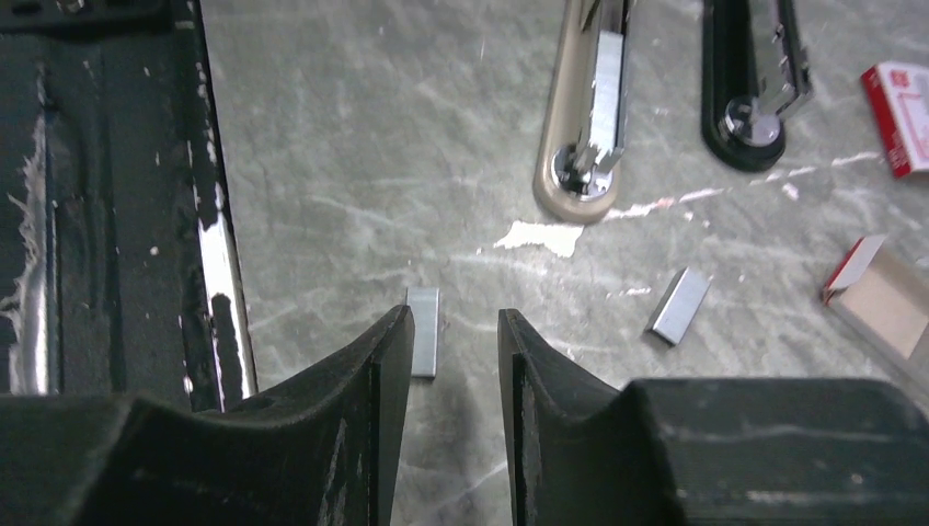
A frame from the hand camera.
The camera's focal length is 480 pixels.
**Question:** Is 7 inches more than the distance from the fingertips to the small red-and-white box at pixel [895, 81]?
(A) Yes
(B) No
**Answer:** (B)

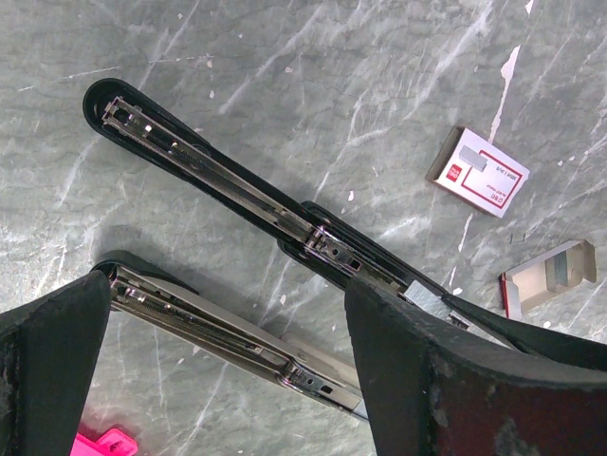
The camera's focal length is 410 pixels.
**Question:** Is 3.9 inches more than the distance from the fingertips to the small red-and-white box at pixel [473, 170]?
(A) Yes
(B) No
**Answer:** (B)

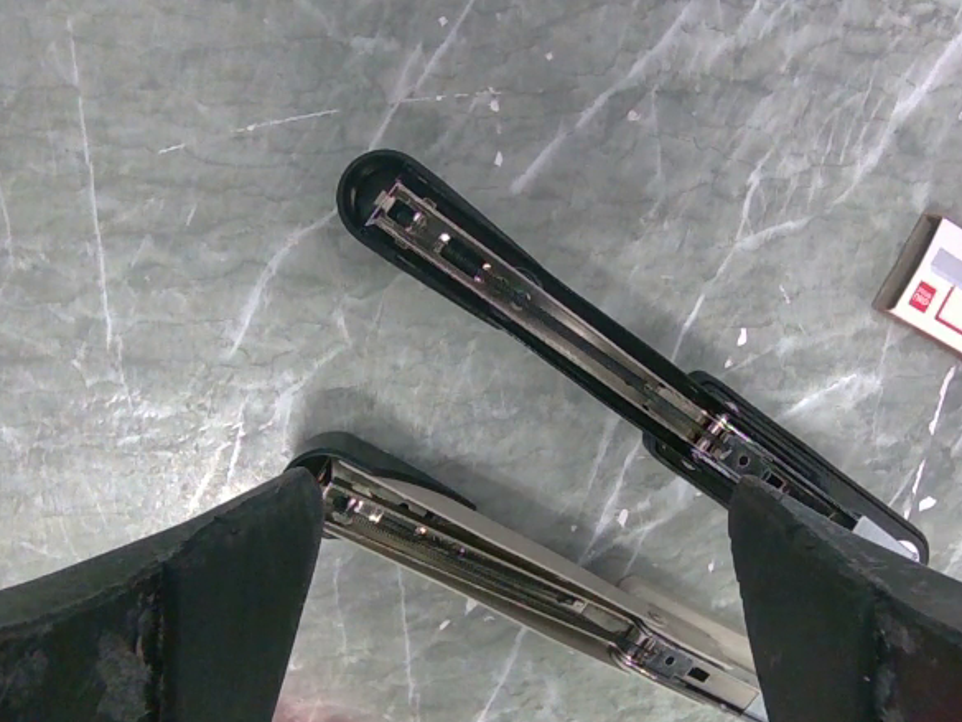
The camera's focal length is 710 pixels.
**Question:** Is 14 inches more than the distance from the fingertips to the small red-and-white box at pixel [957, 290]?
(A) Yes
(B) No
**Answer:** (A)

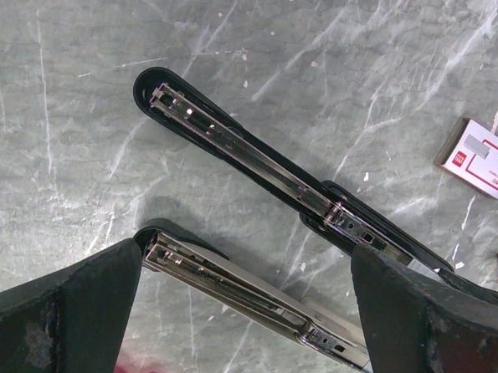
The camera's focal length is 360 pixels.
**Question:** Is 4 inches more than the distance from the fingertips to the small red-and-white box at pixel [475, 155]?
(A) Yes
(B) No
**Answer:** (B)

